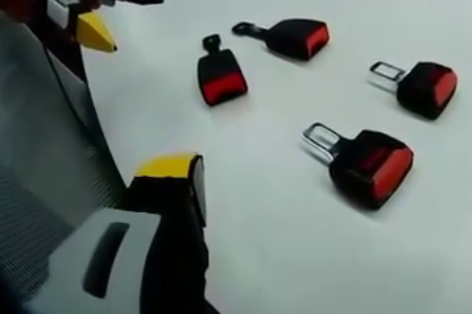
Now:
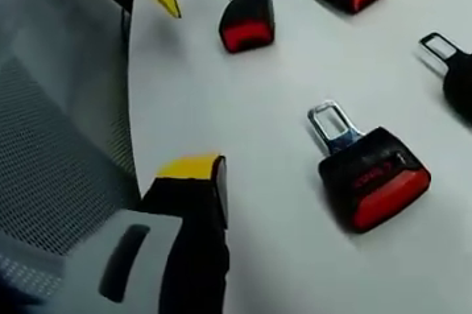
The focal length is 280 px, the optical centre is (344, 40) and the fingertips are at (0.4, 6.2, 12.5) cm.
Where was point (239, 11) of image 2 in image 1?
[212, 67]
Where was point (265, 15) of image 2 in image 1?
[238, 68]
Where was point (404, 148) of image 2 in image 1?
[390, 137]
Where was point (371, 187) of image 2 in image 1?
[377, 167]
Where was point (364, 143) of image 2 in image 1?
[358, 141]
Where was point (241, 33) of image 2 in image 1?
[220, 86]
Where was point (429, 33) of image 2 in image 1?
[374, 63]
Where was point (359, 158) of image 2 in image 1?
[359, 151]
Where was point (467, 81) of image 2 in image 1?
[413, 88]
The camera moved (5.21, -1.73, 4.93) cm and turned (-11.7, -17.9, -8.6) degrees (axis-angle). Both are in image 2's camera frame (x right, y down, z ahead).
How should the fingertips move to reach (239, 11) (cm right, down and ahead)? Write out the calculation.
Match in image 1: (212, 67)
Lens distortion: too large to triangulate
Estimated depth ≈ 25.9 cm
Right of the camera ≈ -10.3 cm
Down from the camera ≈ -2.9 cm
Offset = (right, down, depth) − fingertips = (-10.3, -2.9, 25.9) − (0.4, 6.2, 12.5) = (-10.7, -9.1, 13.4) cm
Between the fingers? no
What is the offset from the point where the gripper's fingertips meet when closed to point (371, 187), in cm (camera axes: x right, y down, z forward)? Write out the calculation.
Match in image 1: (377, 167)
Lens distortion: large, but it has little effect on this depth
Without the rotation = (377, 167) rotated by (11.7, 17.9, 8.6) degrees = (450, 120)
Shift in x = 450 − 371 = 79 px
Pixels from centre = 450 − 344 = 106 px
Depth = (focal length × move right − pixels from centre × move ahead) ÷ shift = (280 × 5.21 − 106 × 4.93) ÷ 79 = (1458.8 − 522.58) ÷ 79 = 936.22 ÷ 79 = 11.9 cm
Right of the camera ≈ 1.3 cm
Down from the camera ≈ 6.9 cm
Offset = (right, down, depth) − fingertips = (1.3, 6.9, 11.9) − (0.4, 6.2, 12.5) = (0.9, 0.7, -0.6) cm
Between the fingers? yes
